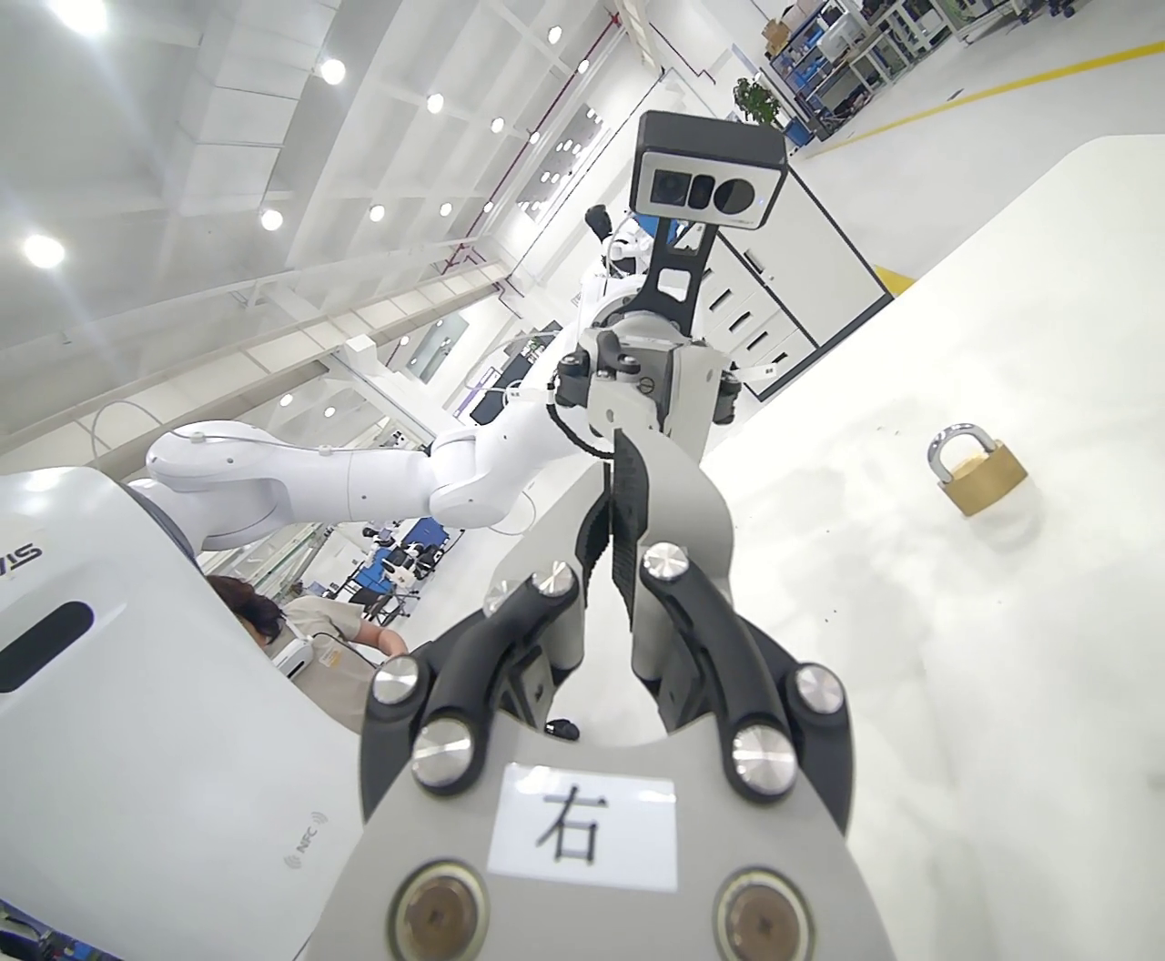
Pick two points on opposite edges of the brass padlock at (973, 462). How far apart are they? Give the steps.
True size ≈ 4.3 cm
Edge pixels: (941, 488), (1000, 442)
Apparent size = √((1000 - 941)² + (488 - 442)²) = 75 px
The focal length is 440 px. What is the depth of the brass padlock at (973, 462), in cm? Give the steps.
Depth = focal length × true size / apparent size = 440 × 4.3 / 75 = 25.2 cm
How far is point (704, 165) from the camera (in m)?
0.183
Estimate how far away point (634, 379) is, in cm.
21.2
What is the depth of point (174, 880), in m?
0.237
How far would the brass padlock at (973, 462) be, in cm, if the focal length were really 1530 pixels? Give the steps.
Depth = focal length × true size / apparent size = 1530 × 4.3 / 75 = 87.7 cm
